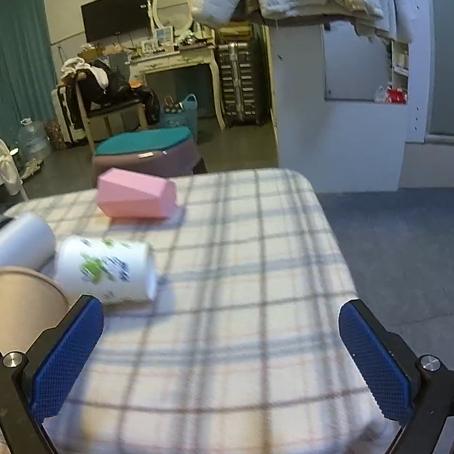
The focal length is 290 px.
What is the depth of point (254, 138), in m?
2.11
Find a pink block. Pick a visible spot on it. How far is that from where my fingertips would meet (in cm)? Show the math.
Where the fingertips would meet: pixel (224, 296), depth ≈ 12.9 cm
Pink block: pixel (127, 194), depth ≈ 35.8 cm
Ahead = object depth - fingertip depth = 35.8 - 12.9 = 22.9 cm
Right of the fingertips ≈ -12.3 cm
Down from the fingertips ≈ -6.4 cm
Straight-line distance = √(ahead² + right² + down²) = √(22.9² + (-12.3)² + (-6.4)²) = 26.8 cm
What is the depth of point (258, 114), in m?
2.27
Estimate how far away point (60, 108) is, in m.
2.41
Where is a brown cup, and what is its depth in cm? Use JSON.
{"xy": [22, 302], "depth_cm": 18.2}
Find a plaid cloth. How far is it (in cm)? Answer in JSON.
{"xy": [223, 394], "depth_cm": 17.9}
